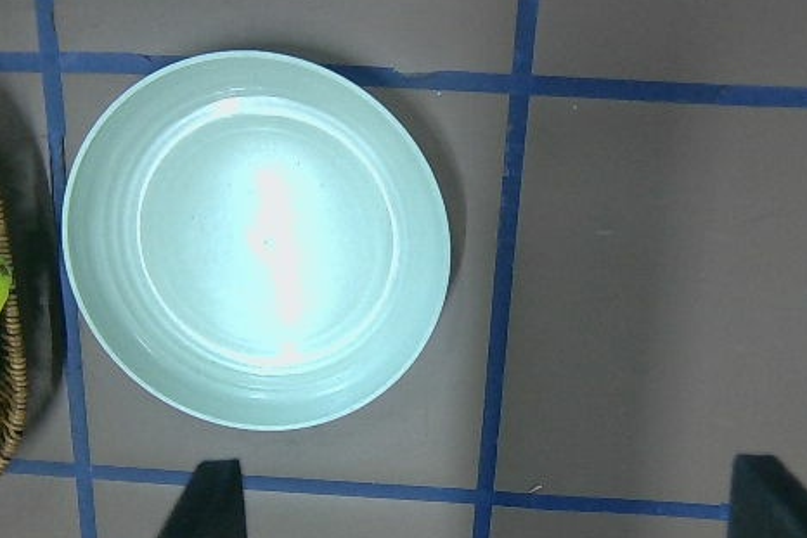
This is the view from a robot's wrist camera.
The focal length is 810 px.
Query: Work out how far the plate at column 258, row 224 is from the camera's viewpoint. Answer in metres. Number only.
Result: 0.422
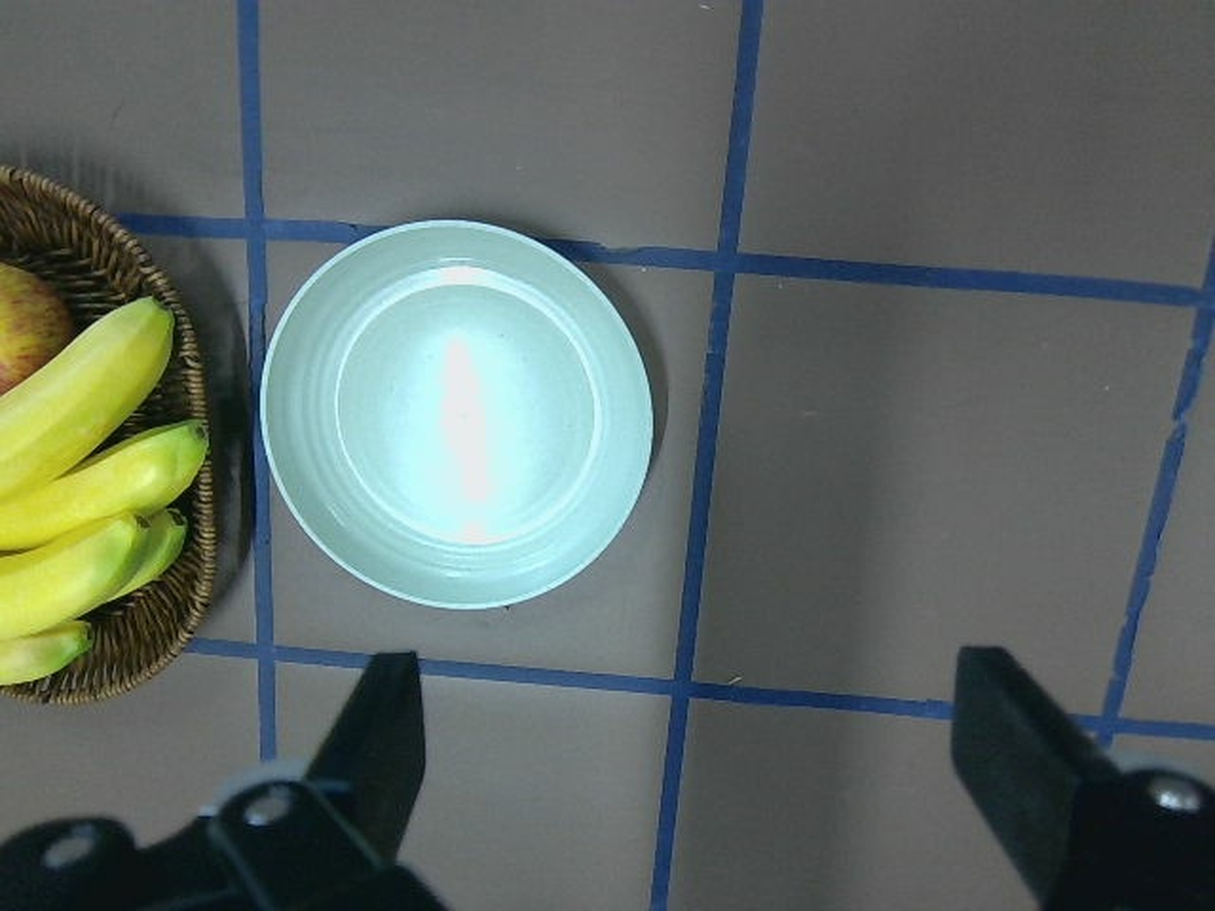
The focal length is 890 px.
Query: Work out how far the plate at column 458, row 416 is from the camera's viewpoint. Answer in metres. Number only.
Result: 0.459
